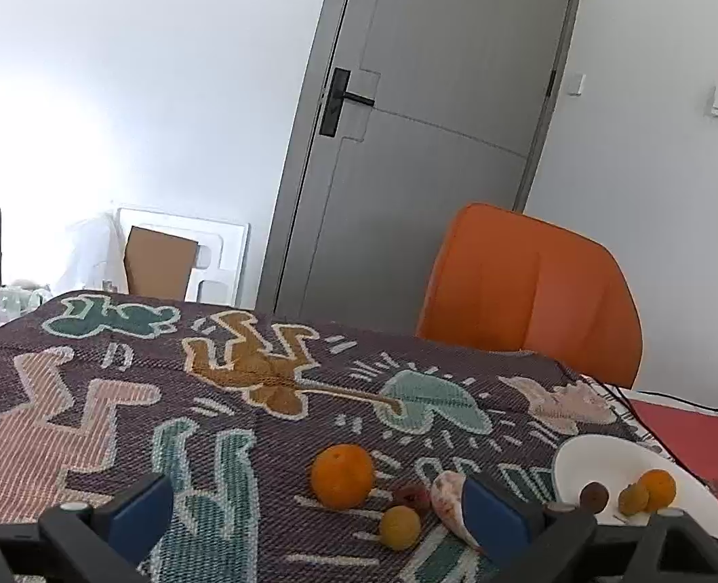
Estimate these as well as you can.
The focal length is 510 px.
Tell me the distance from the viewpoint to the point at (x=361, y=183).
171.0 centimetres
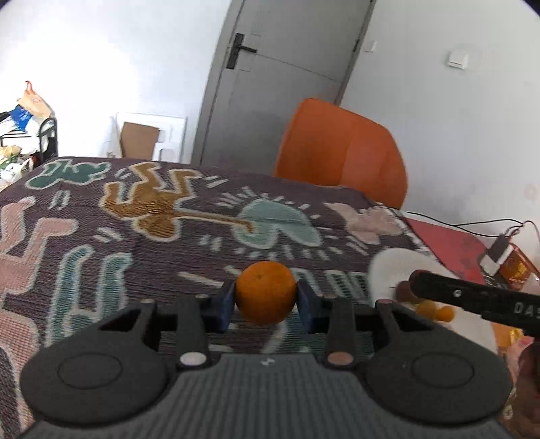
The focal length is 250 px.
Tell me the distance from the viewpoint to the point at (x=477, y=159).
67.1 centimetres
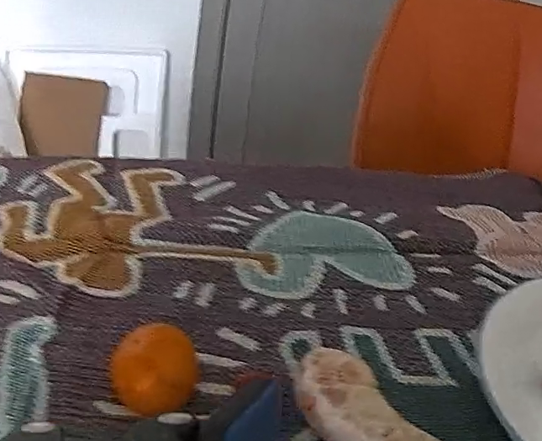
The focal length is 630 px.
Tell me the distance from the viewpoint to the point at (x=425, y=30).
74.4 centimetres
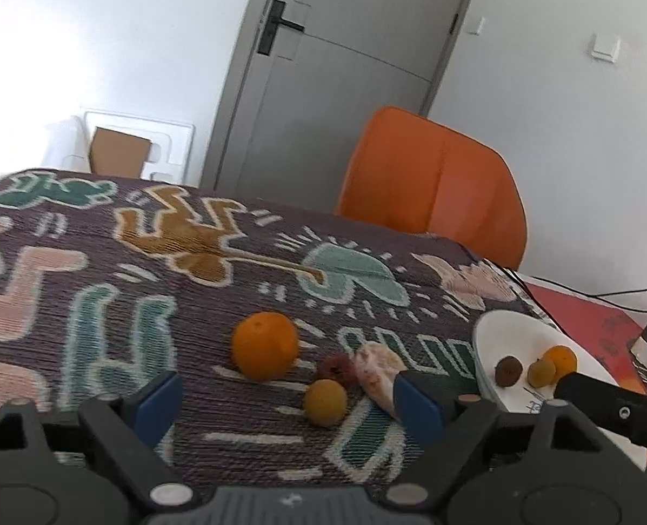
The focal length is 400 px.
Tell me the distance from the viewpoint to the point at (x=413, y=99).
167.3 centimetres
